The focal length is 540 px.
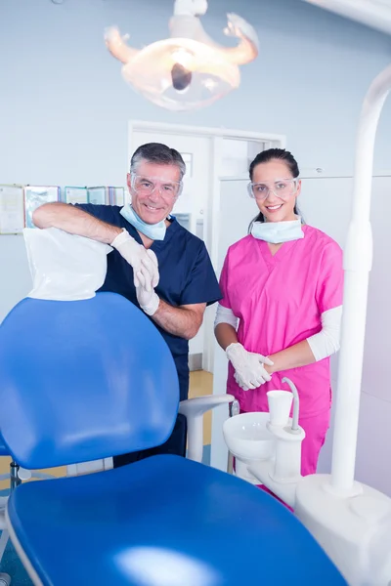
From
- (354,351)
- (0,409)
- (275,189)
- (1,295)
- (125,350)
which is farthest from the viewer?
(1,295)

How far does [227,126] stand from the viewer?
3.58 m

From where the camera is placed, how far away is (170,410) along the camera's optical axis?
113 centimetres

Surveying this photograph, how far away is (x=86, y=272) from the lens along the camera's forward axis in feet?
3.54

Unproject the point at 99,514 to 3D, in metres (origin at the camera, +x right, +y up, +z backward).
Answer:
(-0.15, -0.35, -0.85)

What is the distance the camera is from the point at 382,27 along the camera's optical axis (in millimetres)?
3717

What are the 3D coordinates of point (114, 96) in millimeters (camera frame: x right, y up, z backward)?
(-468, 1143, -3146)

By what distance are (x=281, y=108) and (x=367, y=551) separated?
3569 mm

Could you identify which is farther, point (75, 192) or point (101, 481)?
point (75, 192)

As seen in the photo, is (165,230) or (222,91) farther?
(165,230)

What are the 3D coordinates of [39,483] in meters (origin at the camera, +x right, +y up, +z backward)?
(-0.28, -0.34, -0.96)

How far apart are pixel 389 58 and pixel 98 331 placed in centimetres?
412

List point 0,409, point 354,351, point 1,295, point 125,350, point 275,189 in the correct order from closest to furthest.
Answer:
point 354,351, point 0,409, point 125,350, point 275,189, point 1,295

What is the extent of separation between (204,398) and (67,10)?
2638mm

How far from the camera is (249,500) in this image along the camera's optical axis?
2.83ft

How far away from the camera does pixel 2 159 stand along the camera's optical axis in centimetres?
290

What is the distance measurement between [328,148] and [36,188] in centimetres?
222

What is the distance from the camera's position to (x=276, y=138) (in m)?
3.81

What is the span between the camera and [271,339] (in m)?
1.39

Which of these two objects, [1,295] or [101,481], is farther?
[1,295]

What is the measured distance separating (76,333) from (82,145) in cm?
224

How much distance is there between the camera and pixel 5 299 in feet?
9.85

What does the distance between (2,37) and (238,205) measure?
5.60ft
